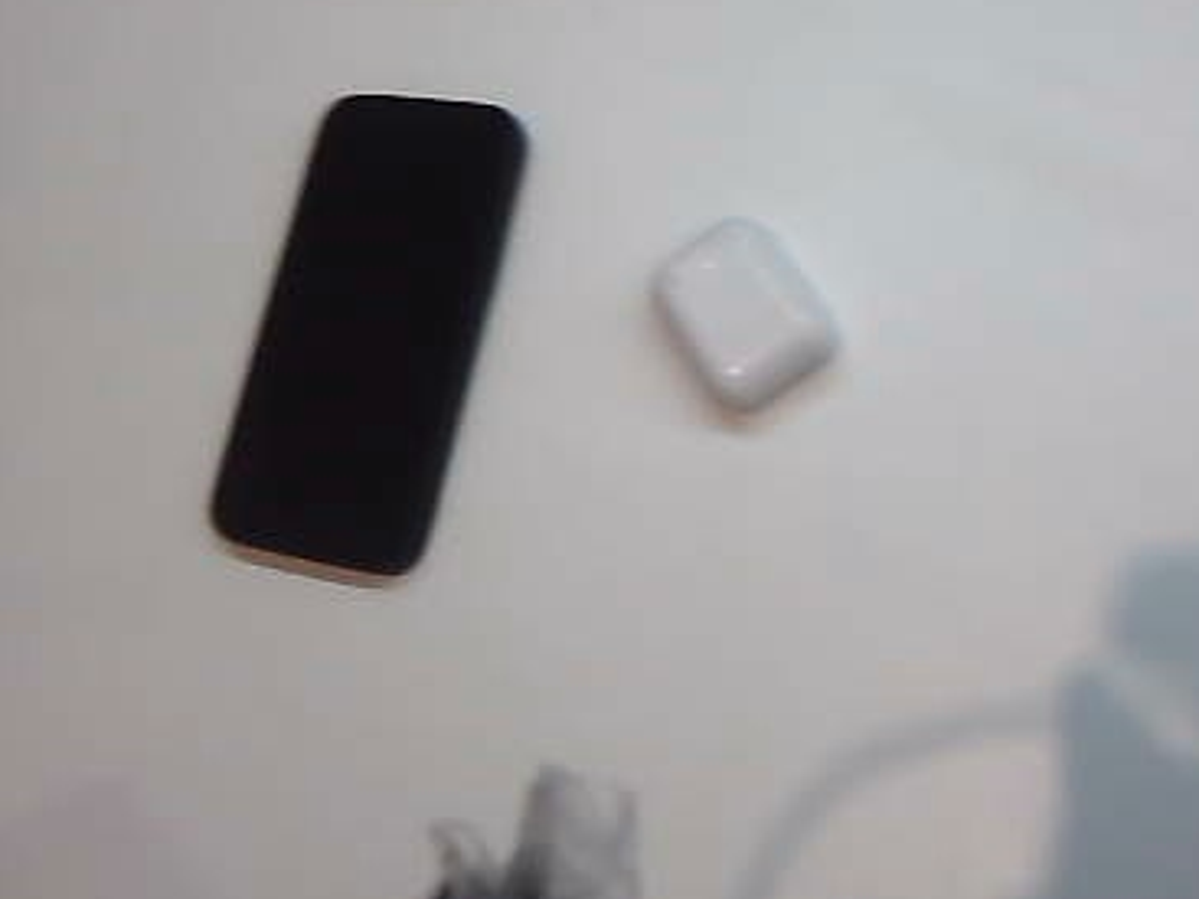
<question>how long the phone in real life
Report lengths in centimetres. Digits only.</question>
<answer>16.3</answer>
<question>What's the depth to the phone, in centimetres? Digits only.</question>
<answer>48.9</answer>
